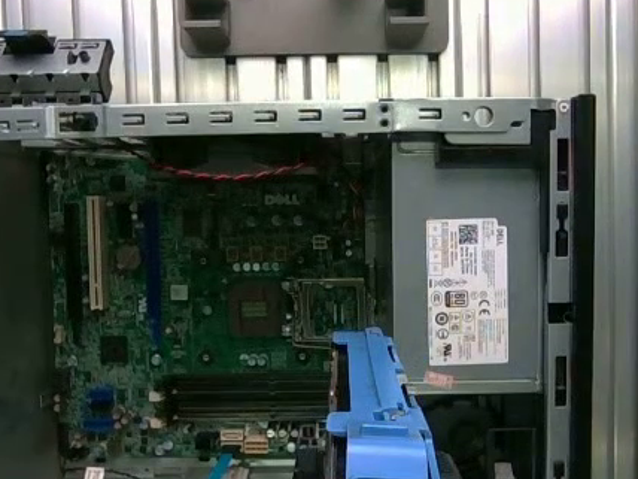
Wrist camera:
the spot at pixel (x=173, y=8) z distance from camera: 0.468 m
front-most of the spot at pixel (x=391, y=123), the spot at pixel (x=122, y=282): the spot at pixel (x=391, y=123)
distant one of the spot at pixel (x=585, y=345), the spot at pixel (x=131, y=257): the spot at pixel (x=131, y=257)
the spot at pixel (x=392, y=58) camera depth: 0.463 m
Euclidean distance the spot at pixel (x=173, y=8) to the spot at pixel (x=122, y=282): 0.218 m
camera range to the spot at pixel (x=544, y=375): 0.305 m
